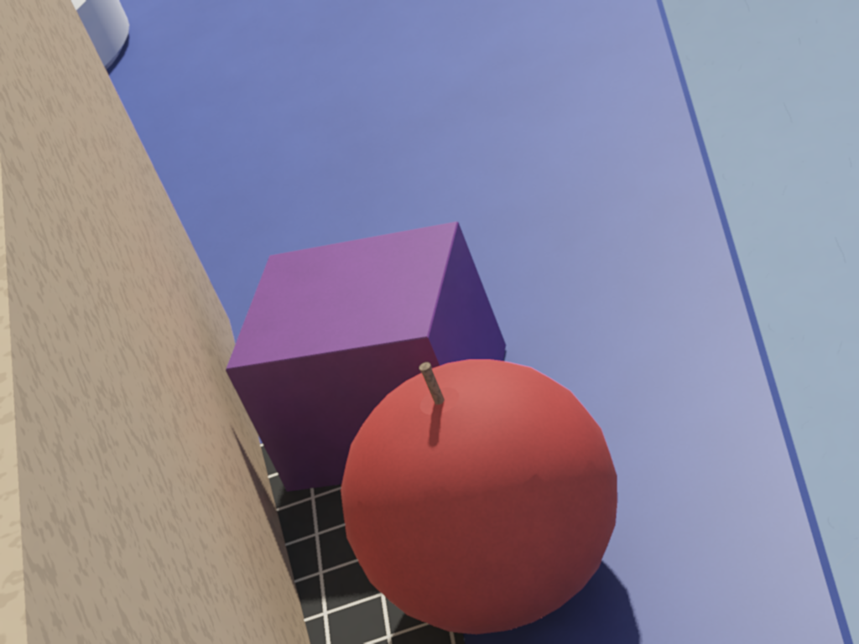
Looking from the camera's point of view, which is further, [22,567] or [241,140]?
[241,140]

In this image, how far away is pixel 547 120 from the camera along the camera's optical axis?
0.602 meters

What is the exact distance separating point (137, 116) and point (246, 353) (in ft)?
0.866

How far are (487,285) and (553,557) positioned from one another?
6.22 inches

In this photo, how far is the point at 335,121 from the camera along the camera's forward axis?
2.133ft

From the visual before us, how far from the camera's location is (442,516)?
0.387 m

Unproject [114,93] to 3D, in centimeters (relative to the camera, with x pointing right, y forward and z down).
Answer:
(-8.9, 51.5, -6.5)

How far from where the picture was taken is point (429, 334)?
0.448 metres

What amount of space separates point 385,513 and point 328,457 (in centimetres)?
8.7

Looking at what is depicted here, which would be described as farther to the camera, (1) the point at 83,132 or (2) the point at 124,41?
(2) the point at 124,41

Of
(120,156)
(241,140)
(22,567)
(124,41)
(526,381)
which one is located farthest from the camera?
(124,41)

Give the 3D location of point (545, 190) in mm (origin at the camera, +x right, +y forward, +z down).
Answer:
(36, 568, -41)

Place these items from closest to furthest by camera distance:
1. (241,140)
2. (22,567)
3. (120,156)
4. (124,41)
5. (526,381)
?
(22,567)
(526,381)
(120,156)
(241,140)
(124,41)

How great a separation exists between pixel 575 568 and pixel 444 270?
0.101 metres

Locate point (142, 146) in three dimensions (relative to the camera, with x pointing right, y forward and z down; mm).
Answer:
(-84, 529, -51)

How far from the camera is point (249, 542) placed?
1.344 feet

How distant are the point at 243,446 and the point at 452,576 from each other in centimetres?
10.0

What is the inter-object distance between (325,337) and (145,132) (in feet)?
0.844

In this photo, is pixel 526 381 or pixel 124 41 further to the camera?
pixel 124 41

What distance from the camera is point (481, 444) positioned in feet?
1.278

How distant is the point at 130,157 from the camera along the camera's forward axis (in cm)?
48.9

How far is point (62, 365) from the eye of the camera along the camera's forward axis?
28.6cm

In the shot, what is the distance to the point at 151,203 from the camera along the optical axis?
493 millimetres
